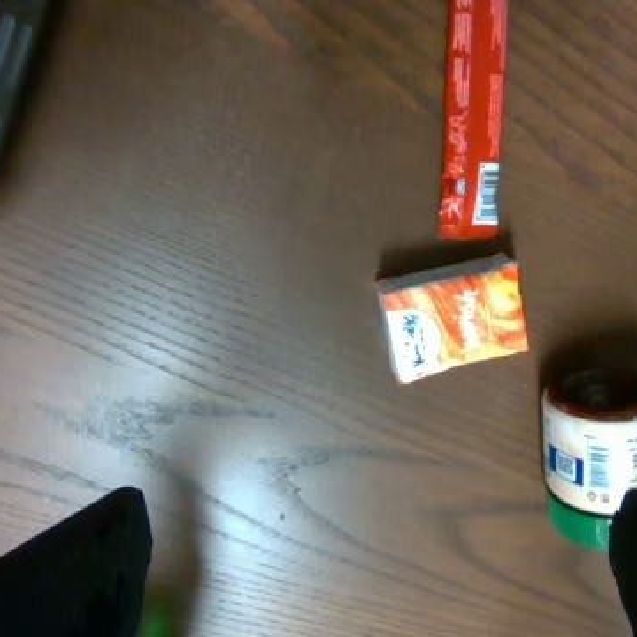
For someone standing across from the camera and looking straight back at it, is the green lid to the right or left of the orange packet at [452, 306]? left
Which way, right or left, should a helper shove the green lid, as seen by the camera, so the gap between it and the gripper grows? right
